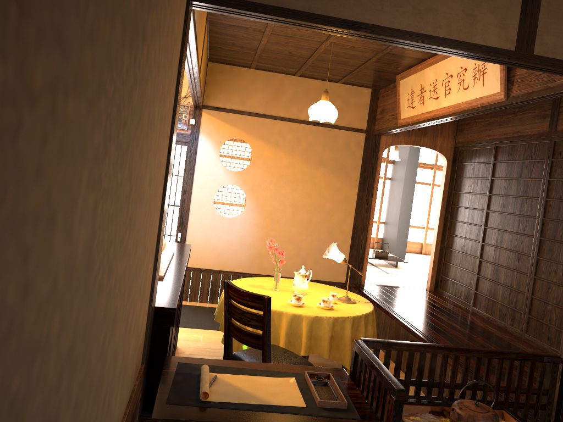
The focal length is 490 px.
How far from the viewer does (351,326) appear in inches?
149

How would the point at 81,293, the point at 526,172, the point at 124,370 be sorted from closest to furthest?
the point at 81,293
the point at 124,370
the point at 526,172

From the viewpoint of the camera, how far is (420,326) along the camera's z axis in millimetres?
4758

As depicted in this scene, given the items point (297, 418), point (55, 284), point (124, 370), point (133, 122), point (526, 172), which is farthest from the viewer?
point (526, 172)

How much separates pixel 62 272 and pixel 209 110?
556 centimetres

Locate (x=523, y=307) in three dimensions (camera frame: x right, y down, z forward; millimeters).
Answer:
(2419, 1113, 4880)

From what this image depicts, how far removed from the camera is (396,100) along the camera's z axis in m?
5.78

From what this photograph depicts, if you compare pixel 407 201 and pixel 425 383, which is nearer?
pixel 425 383

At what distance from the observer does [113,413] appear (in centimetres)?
148

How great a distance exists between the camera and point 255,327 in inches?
120

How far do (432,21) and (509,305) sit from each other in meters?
3.70

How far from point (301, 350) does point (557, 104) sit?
3.42 metres

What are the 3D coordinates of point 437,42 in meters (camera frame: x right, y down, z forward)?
(0.78, -0.77, 2.44)

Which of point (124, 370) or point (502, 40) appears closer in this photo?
point (124, 370)

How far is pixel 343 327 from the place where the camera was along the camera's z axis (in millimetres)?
3774

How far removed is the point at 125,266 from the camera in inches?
52.5

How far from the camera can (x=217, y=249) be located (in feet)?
20.4

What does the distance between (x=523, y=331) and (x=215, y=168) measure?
388 centimetres

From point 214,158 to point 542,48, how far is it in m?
4.25

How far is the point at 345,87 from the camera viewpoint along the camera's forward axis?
6.36 metres

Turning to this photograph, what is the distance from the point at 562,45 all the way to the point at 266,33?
106 inches

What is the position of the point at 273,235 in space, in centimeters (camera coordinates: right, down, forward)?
(-10, 50, 632)

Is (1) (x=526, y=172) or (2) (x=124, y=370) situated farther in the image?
(1) (x=526, y=172)
